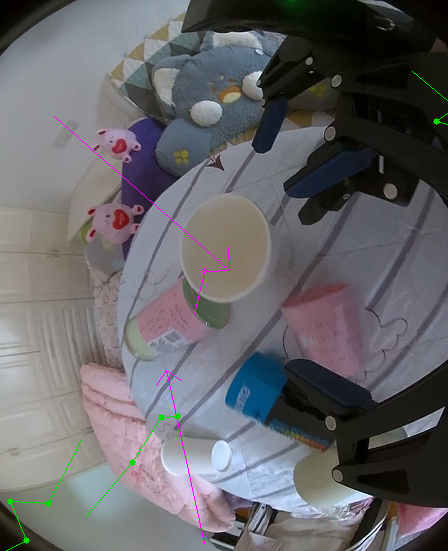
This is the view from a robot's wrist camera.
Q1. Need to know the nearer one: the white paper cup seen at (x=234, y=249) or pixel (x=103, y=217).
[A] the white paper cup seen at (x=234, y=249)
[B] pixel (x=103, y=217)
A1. A

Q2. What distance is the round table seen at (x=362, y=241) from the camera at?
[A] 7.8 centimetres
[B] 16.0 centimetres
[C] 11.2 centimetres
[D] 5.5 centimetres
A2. B

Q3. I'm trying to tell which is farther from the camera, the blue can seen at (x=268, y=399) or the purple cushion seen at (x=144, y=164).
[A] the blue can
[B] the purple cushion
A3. B

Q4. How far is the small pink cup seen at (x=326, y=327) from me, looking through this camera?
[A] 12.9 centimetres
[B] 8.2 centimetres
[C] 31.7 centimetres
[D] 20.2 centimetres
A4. A

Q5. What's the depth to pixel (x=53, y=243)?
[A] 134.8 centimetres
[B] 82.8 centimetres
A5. A

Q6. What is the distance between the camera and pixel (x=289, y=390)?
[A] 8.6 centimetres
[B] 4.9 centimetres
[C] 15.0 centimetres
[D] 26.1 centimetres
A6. C

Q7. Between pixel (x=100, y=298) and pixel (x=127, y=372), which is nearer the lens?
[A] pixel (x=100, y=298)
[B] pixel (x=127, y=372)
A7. B

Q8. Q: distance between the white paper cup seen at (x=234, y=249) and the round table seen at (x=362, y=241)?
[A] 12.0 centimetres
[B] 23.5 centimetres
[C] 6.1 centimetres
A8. A

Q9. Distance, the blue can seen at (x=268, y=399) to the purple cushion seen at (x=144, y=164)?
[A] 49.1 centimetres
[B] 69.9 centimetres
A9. B

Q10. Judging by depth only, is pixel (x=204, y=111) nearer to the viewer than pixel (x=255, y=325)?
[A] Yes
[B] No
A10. B

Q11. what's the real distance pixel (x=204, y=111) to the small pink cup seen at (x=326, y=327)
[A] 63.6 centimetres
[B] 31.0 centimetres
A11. A

